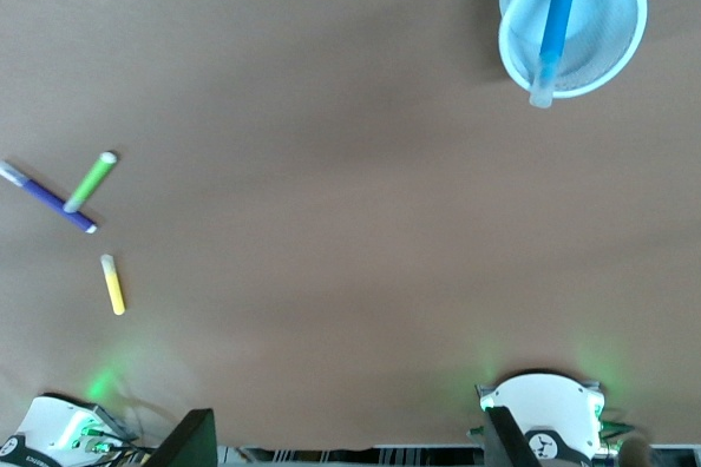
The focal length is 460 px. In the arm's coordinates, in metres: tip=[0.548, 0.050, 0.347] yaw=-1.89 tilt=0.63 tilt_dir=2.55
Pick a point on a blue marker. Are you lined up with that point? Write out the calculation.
Blue marker: pixel (555, 37)
Going straight down, the gripper lands at: (434, 71)
Gap right in the image ≈ 0.087 m
Gap up in the image ≈ 0.054 m
Image right, in the arm's axes = (cos(yaw), sin(yaw)) = (cos(-1.89), sin(-1.89)) = (-0.314, -0.949)
Image up, in the arm's axes = (-sin(yaw), cos(yaw)) = (0.949, -0.314)
Move = gap right × image right + gap up × image up = 0.087 × (-0.314, -0.949) + 0.054 × (0.949, -0.314) = (0.024, -0.100) m
Target = tip + move = (0.548, 0.050) + (0.024, -0.100) = (0.572, -0.050) m
Length of the move = √(0.024² + (-0.100)²) = 0.103 m
Lined up (within 0.02 m)? 0.103 ≥ 0.02, so no
